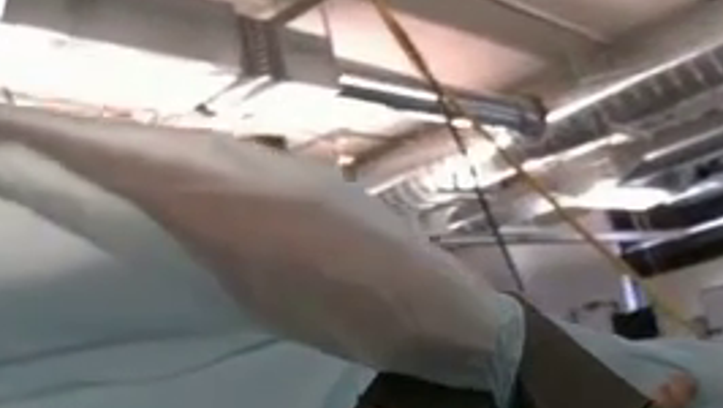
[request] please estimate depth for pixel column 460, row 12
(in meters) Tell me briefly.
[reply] 3.15 metres from the camera.
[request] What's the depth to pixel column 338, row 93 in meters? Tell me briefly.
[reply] 3.27 metres.
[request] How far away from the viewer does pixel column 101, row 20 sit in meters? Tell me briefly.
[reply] I'd say 2.64 metres.
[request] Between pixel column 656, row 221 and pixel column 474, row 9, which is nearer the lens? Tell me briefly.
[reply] Pretty sure it's pixel column 474, row 9.
